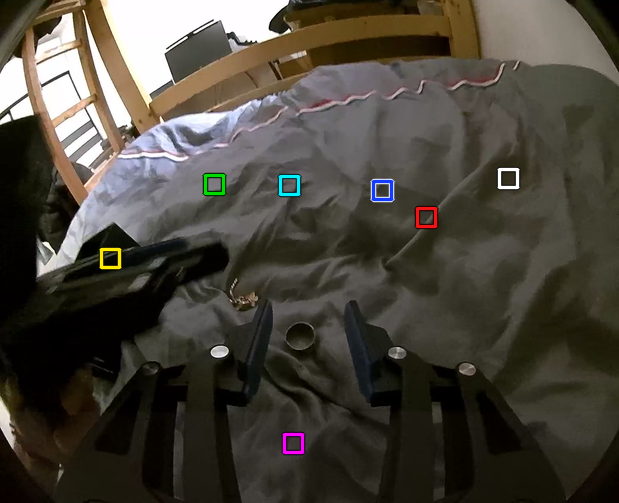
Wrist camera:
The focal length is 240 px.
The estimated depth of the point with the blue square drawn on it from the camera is 177mm.
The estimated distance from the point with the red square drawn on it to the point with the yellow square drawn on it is 228mm.
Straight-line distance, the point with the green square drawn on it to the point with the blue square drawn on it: 197mm.
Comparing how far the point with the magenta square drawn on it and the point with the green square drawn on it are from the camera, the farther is the point with the green square drawn on it.
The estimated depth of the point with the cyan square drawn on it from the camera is 219mm.
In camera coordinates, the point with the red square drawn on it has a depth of 160mm.
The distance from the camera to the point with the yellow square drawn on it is 123mm.
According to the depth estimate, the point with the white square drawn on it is 138mm from the camera.
